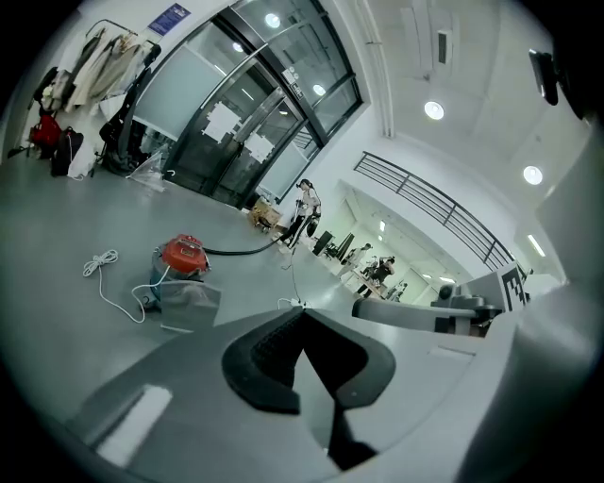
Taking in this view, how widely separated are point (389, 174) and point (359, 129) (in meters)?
1.647

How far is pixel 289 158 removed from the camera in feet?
10.326

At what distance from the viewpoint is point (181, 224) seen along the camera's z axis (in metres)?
1.315

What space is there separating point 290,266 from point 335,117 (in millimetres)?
4111

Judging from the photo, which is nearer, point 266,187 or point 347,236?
point 266,187

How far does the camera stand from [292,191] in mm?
3703

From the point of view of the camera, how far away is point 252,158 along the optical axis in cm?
254.8

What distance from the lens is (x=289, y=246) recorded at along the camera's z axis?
113.46 inches

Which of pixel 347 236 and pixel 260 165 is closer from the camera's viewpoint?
pixel 260 165

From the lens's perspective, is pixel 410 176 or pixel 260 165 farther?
pixel 410 176

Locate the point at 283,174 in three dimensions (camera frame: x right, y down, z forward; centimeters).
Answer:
(-44.3, -162.7, 333.7)

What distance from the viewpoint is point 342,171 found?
4199mm

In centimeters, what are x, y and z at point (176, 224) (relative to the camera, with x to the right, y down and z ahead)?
(-134.7, -15.6, 123.8)

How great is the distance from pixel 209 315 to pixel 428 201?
16.213 feet

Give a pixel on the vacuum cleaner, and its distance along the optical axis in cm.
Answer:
(185, 254), 56.8 cm

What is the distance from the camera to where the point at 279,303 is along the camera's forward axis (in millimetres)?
1447

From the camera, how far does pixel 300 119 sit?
8.332ft

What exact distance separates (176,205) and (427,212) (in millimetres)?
5291
